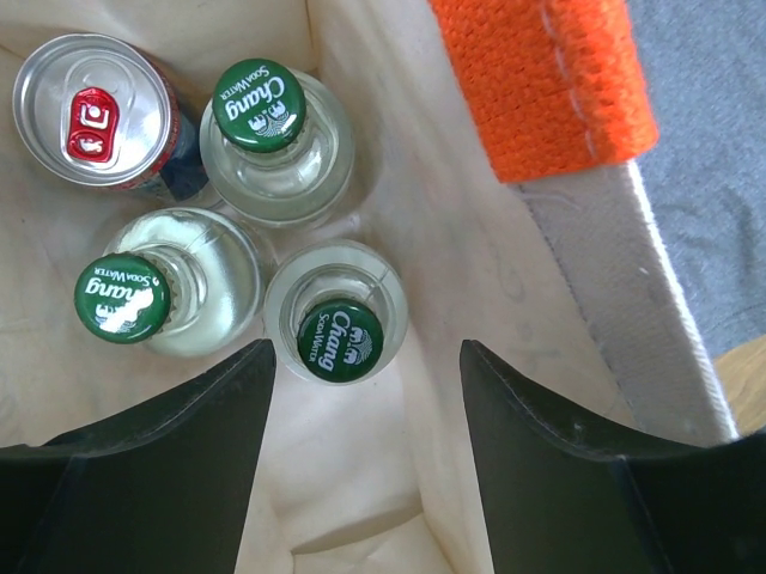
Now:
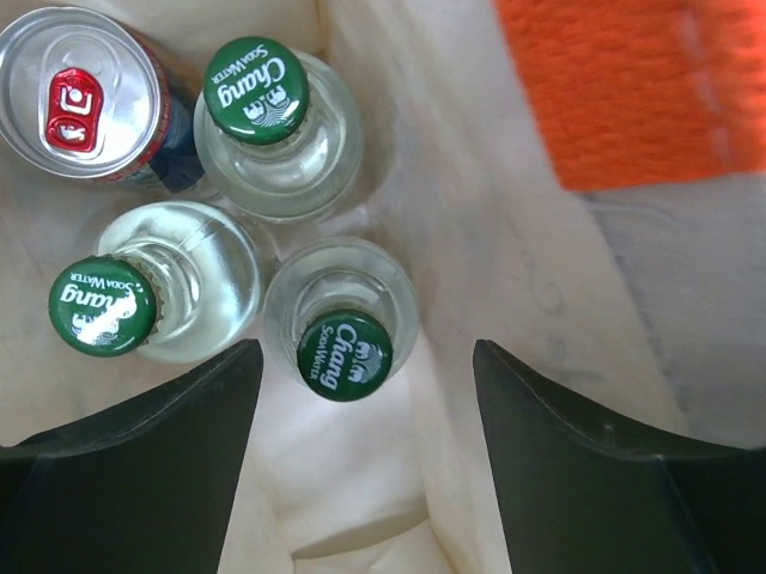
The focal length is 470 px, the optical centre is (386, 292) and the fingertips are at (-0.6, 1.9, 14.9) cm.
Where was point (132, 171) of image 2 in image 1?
[144, 179]
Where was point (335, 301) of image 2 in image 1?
[330, 294]
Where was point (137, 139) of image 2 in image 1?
[148, 150]
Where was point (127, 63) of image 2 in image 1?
[141, 83]
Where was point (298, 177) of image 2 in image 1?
[295, 184]
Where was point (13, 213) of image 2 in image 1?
[34, 217]
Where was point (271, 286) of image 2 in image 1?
[270, 284]
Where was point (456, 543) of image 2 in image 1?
[449, 534]
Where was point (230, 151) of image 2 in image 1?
[233, 160]
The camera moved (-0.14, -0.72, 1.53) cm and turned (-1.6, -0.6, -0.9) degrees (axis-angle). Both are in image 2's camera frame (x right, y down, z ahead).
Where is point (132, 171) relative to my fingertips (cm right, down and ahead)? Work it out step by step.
Match in image 1: (144, 179)
Lens distortion: small
Without the rotation = (144, 179) rotated by (1.6, 0.6, 0.9) degrees = (150, 162)
Disparity in x = 150 - 132 = 18 px
Pixels from centre = 150 - 386 = -236 px
Depth = (focal length * move right - pixels from centre * move ahead) / disparity = (470 * (-0.14) - (-236) * 1.53) / 18 = (-65.8 - (-361.08)) / 18 = 295.28 / 18 = 16.4 cm
Right of the camera ≈ -9.0 cm
Down from the camera ≈ -4.3 cm
From the fingertips = (right, down, depth) - fingertips = (-9.0, -4.3, 16.4) - (-0.6, 1.9, 14.9) = (-8.4, -6.2, 1.5) cm
Would closing now pinch that exact spot? no
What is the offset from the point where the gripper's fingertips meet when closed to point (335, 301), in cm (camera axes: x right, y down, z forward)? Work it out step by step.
Match in image 1: (330, 294)
Lens distortion: small
Without the rotation = (330, 294) rotated by (1.6, 0.6, 0.9) degrees = (335, 280)
Disparity in y = 280 - 301 = -21 px
Pixels from centre = 280 - 292 = -12 px
Depth = (focal length * move down - pixels from centre * move ahead) / disparity = (470 * (-0.72) - (-12) * 1.53) / (-21) = (-338.4 - (-18.36)) / (-21) = -320.04 / (-21) = 15.2 cm
Right of the camera = (x - centre x) * depth / focal length = (335 - 386) * 15.2 / 470 = -1.6 cm
Down from the camera = (y - centre y) * depth / focal length = (301 - 292) * 15.2 / 470 = 0.3 cm
From the fingertips = (right, down, depth) - fingertips = (-1.6, 0.3, 15.2) - (-0.6, 1.9, 14.9) = (-1.0, -1.6, 0.3) cm
Would closing now pinch that exact spot? maybe
